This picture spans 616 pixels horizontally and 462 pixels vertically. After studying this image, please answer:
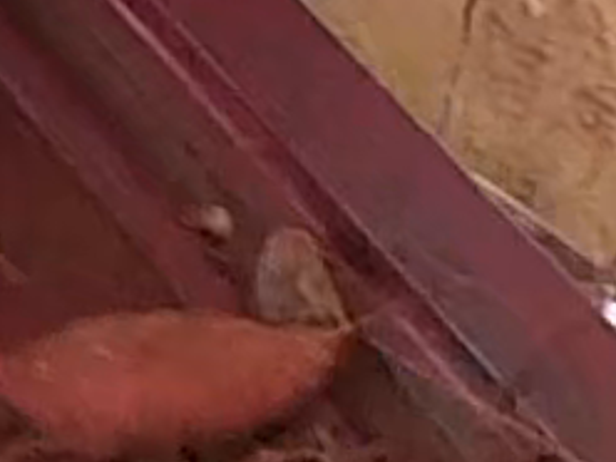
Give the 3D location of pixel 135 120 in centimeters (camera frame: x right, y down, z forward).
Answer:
(-7.0, -4.5, 64.8)

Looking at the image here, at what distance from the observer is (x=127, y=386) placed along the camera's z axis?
548 mm

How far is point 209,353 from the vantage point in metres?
0.56

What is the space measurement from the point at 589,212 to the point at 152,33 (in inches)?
35.15

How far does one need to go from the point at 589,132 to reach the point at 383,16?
0.23 m

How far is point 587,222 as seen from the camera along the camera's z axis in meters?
1.47

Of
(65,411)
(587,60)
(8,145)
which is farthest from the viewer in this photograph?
(587,60)

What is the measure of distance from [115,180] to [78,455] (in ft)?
0.40

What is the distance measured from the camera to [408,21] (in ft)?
5.17

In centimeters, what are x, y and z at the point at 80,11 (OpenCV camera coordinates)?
(-9.4, -9.1, 66.6)

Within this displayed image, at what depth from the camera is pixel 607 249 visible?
1459mm

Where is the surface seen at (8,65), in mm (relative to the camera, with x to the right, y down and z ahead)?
(-122, -67, 656)

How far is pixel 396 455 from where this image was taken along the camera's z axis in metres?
0.57

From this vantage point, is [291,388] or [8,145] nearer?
[291,388]

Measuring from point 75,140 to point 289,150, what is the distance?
92 millimetres

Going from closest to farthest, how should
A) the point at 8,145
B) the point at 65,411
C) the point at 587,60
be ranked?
the point at 65,411
the point at 8,145
the point at 587,60

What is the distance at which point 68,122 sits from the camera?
2.121ft

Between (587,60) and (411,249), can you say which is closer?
(411,249)

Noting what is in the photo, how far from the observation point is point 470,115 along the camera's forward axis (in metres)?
1.53

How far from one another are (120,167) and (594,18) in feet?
3.39

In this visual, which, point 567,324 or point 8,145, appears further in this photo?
point 8,145

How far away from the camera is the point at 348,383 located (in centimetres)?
58.4

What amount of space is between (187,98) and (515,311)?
167 mm
